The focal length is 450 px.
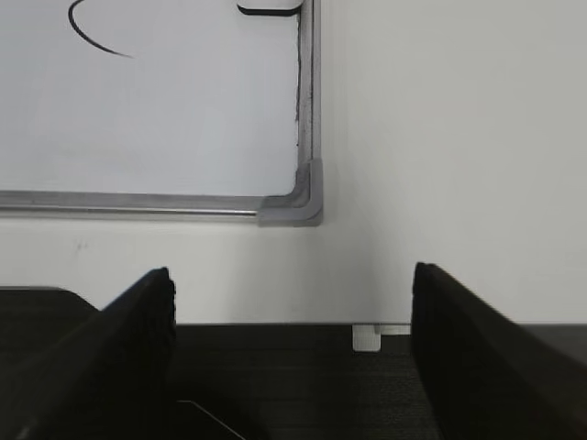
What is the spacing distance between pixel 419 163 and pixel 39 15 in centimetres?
33.8

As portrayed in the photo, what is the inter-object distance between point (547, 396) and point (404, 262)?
259 millimetres

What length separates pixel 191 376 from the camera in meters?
1.020

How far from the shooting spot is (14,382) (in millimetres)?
70

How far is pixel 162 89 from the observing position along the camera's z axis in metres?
0.360

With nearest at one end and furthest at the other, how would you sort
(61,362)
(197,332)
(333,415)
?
(61,362) < (197,332) < (333,415)

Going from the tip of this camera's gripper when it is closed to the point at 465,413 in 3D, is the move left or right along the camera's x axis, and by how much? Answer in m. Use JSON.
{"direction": "right", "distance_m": 0.035}

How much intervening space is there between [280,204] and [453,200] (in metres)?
0.130

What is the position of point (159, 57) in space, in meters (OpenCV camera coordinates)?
(-0.112, -0.119, 0.370)

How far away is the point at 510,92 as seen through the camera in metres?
0.368

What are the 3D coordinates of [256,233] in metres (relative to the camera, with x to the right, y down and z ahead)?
(-0.028, 0.022, 0.326)

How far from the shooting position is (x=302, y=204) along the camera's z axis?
32.1 cm

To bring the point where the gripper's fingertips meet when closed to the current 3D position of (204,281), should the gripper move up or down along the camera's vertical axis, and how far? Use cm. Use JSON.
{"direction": "down", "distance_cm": 2.9}

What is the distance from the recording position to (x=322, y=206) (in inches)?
12.56

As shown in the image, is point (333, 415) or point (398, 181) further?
point (333, 415)

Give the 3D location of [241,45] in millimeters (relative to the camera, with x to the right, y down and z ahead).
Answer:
(-45, -131, 375)

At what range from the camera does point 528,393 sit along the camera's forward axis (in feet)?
0.222

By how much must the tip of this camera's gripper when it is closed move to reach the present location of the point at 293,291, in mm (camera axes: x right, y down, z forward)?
(0, 36, 191)

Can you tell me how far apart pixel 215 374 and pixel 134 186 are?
2.623 feet

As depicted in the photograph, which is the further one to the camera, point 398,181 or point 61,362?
point 398,181

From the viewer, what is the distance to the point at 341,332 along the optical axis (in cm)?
31.8

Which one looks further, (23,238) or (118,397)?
(23,238)

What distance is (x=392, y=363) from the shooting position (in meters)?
1.039

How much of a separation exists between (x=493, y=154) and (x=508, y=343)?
0.976 feet

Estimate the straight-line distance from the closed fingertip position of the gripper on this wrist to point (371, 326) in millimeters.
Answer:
204

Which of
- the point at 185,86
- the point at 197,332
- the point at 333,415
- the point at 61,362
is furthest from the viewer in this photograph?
the point at 333,415

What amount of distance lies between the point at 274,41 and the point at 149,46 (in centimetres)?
10.3
